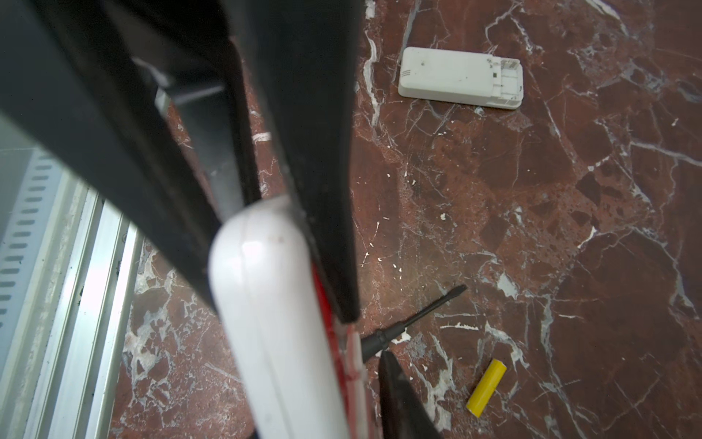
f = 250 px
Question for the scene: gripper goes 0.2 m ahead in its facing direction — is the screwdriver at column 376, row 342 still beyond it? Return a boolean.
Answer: false
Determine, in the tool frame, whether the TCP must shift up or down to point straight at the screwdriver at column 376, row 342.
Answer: down
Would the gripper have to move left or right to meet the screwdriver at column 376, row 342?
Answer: right
